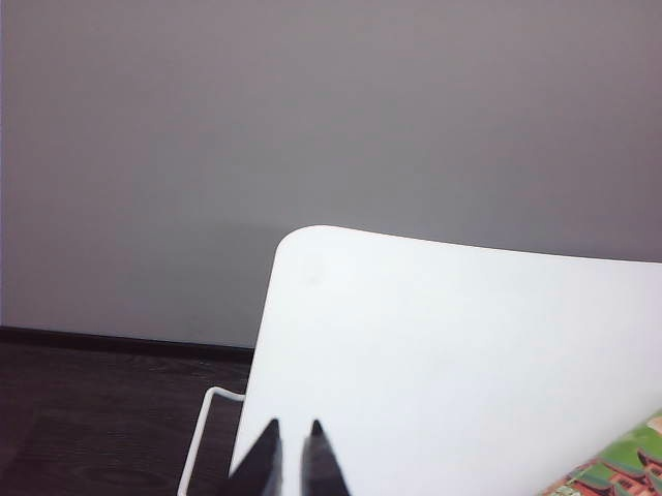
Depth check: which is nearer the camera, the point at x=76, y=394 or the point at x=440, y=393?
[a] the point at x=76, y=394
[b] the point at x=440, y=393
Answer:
b
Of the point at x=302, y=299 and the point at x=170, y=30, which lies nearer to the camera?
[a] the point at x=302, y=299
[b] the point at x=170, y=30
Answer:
a
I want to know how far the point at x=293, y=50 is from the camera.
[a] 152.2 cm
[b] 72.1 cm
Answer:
b
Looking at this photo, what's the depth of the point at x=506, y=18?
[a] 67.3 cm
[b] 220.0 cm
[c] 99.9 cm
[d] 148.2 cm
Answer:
a
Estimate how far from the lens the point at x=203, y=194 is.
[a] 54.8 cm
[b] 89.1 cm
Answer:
b
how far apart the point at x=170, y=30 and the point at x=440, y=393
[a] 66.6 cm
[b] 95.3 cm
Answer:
a
